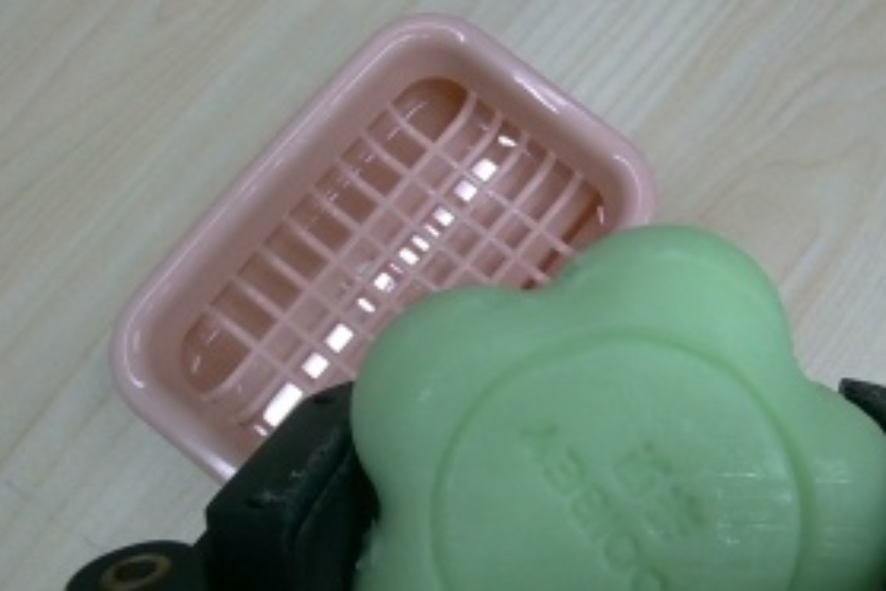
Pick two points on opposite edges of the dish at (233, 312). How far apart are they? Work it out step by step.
Physical span ≈ 12.4 cm
Edges: (114, 370), (564, 95)
Apparent span = √((564 − 114)² + (370 − 95)²) = 527 px
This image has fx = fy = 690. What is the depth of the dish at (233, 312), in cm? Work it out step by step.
Depth = focal length × physical span / apparent span = 690 × 12.4 / 527 = 16.2 cm
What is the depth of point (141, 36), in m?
0.20
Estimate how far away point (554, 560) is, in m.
0.07
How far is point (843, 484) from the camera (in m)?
0.07
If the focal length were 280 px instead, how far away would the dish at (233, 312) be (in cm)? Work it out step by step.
Depth = focal length × physical span / apparent span = 280 × 12.4 / 527 = 6.6 cm
